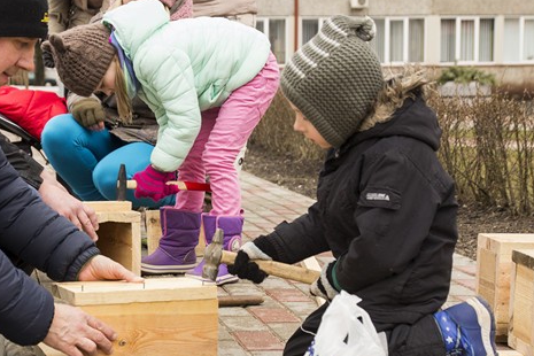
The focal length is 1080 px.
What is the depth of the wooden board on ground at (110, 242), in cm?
482.0
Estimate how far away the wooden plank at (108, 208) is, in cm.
481.2
